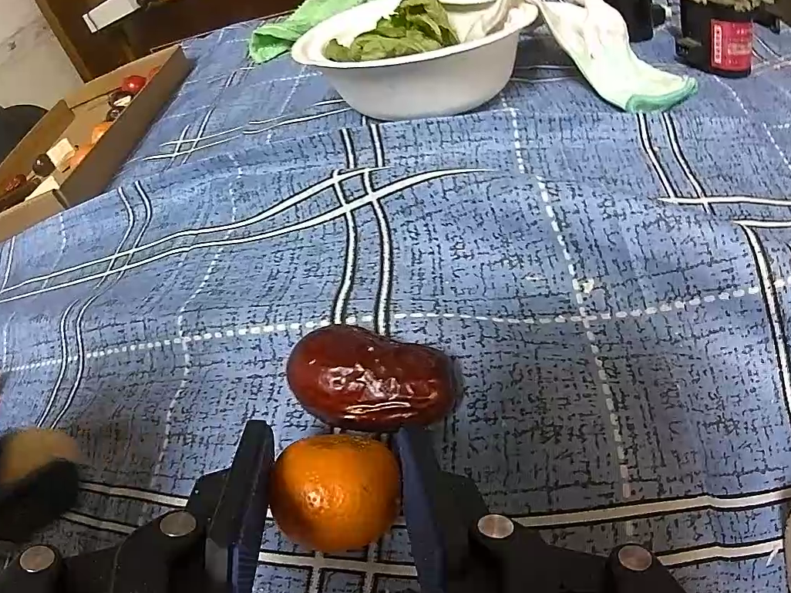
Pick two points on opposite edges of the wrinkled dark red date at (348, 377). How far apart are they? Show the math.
Actual span ≈ 5.2 cm
Edge pixels: (287, 360), (453, 406)
Span in the image = sqrt((453 - 287)^2 + (406 - 360)^2) = 172 px
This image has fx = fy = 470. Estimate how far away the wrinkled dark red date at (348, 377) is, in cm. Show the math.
Distance = focal length * actual span / span in the image = 470 * 5.2 / 172 = 14.2 cm
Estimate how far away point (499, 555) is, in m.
0.070
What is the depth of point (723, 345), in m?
0.114
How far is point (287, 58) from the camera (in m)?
0.414
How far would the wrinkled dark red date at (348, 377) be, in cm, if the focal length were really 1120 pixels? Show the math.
Distance = focal length * actual span / span in the image = 1120 * 5.2 / 172 = 33.9 cm
